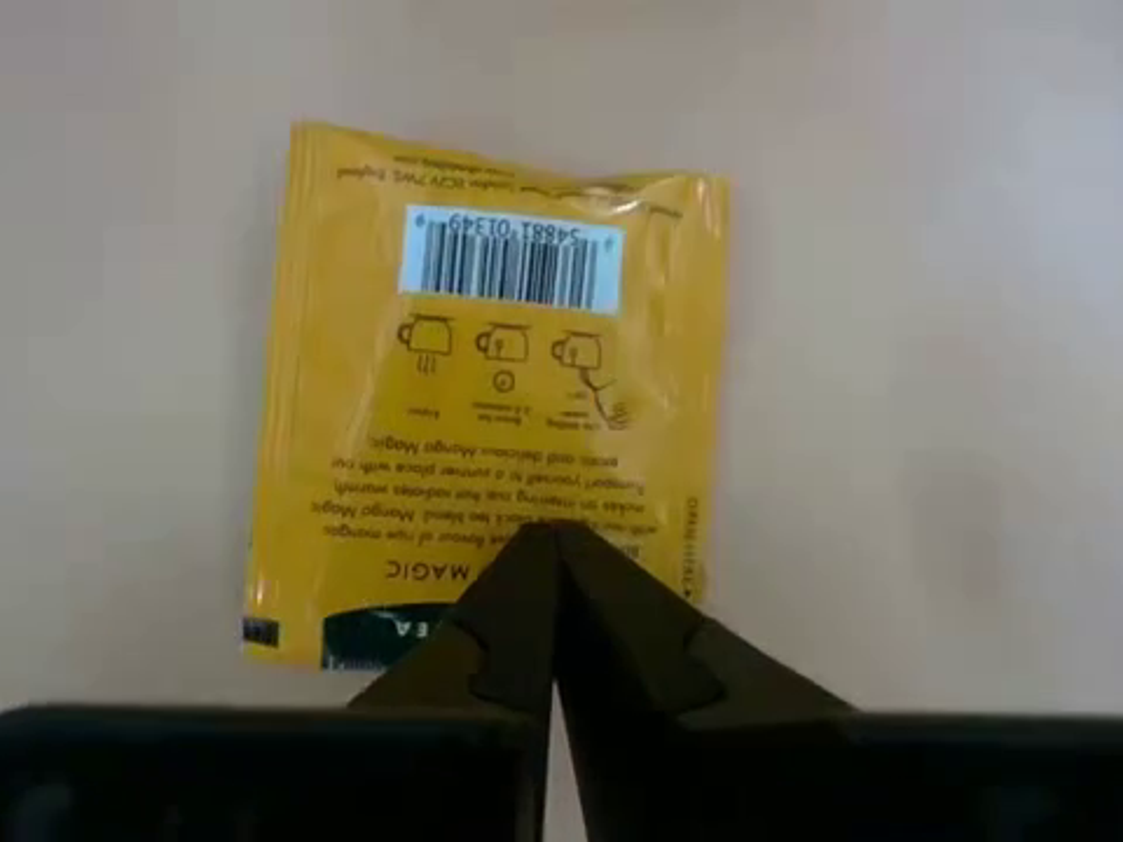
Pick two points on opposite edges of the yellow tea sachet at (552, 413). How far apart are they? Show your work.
True span: about 6.4 cm
Opposite edges: (266, 390), (716, 427)
Apparent span = sqrt((716 - 266)^2 + (427 - 390)^2) = 452 px
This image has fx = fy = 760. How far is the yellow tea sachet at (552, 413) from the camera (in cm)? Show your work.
Distance from the camera = focal length * true span / apparent span = 760 * 6.4 / 452 = 10.8 cm
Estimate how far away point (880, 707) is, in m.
0.11
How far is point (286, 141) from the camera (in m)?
0.11
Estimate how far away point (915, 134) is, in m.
0.12
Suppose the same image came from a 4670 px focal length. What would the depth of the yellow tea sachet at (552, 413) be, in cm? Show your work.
Distance from the camera = focal length * true span / apparent span = 4670 * 6.4 / 452 = 66.1 cm
